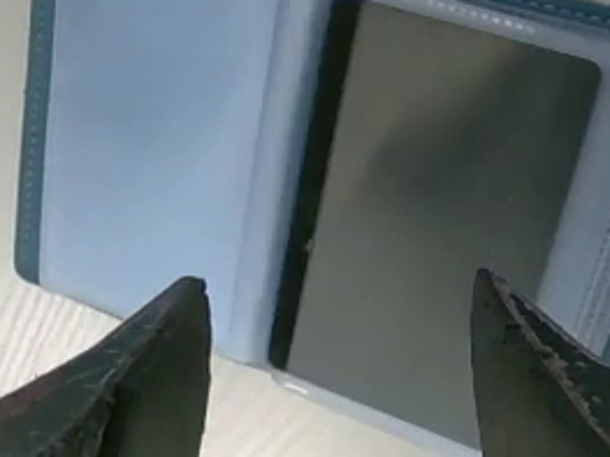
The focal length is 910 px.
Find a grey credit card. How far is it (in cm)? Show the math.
Pixel: (448, 128)
Edge pixels: (300, 187), (547, 258)
Apparent size = √((547 − 300)² + (258 − 187)²) = 257 px
Real size ≈ 5.4 cm
Distance from the camera = focal length × real size ÷ apparent size = 910 × 5.4 ÷ 257 = 19.1 cm
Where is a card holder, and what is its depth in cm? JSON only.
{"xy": [175, 15], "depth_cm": 19.3}
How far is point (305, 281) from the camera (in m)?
0.199
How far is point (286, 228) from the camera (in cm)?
19.8
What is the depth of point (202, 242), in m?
0.204
